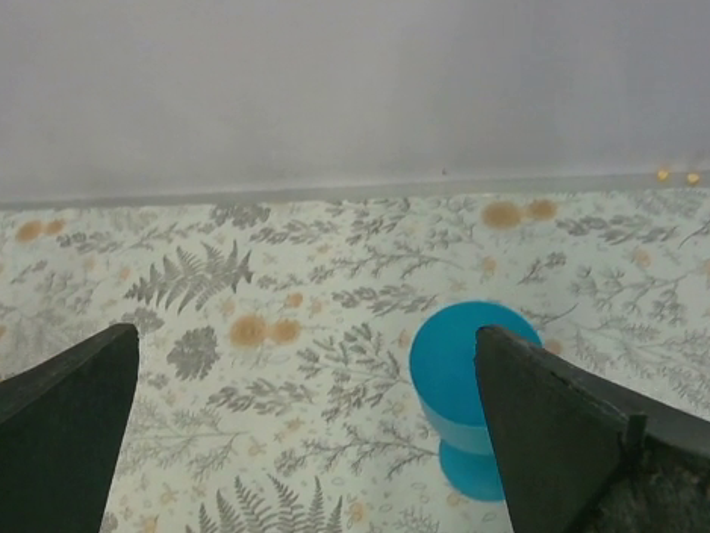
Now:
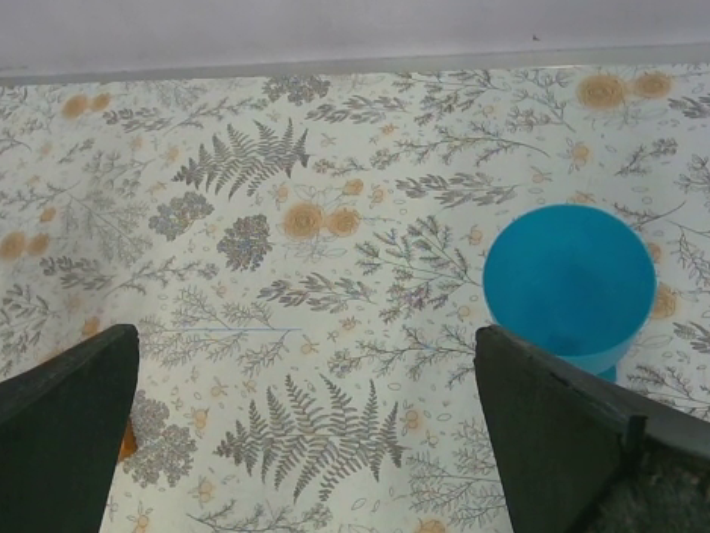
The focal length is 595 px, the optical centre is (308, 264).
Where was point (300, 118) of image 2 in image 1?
[244, 240]
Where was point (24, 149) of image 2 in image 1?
out of view
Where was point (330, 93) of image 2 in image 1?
[271, 218]
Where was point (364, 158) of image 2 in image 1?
[302, 274]
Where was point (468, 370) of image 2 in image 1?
[405, 461]
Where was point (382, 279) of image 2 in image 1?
[323, 382]
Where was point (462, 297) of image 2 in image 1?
[396, 395]
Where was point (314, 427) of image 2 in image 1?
[263, 527]
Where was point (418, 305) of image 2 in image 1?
[357, 404]
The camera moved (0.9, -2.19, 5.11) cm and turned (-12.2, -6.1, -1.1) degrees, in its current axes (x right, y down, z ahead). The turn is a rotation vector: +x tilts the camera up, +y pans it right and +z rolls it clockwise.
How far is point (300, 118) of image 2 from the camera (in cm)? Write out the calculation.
Same point in image 1: (244, 240)
Lens distortion: small
With the camera's turn undone = (244, 240) rotated by (12.2, 6.1, 1.1) degrees = (309, 110)
Shift in x = 309 − 300 = 9 px, too small to triangulate
Estimated depth ≈ 62.9 cm
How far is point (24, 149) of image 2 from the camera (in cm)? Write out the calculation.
Same point in image 1: out of view, so can't triangulate
Estimated depth ≈ 76.1 cm
